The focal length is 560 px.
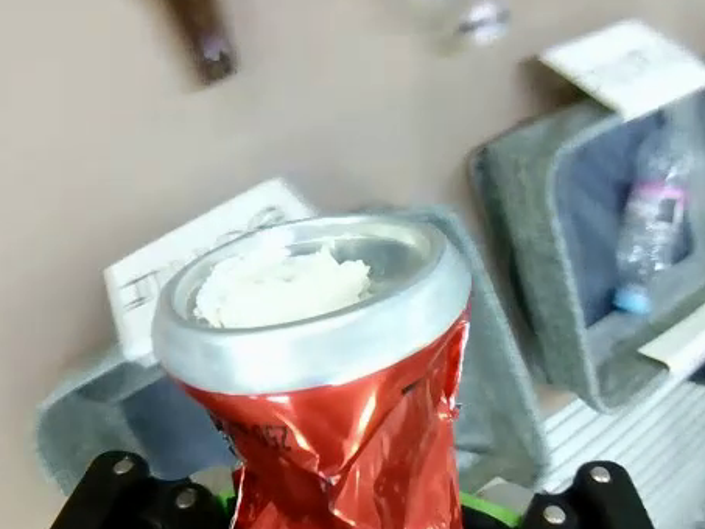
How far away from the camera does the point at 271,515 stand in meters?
0.091

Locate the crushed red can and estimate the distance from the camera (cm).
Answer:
[341, 442], 8.3 cm

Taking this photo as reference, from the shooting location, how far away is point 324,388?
8.3 centimetres

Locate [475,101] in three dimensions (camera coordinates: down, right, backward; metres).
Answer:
(-0.105, 0.079, -0.346)

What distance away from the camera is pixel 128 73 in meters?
0.263

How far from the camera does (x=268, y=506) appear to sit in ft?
0.300

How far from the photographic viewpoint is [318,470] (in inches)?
3.26

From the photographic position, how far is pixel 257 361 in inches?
3.25

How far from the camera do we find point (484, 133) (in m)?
0.347

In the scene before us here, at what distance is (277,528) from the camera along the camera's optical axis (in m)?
0.090
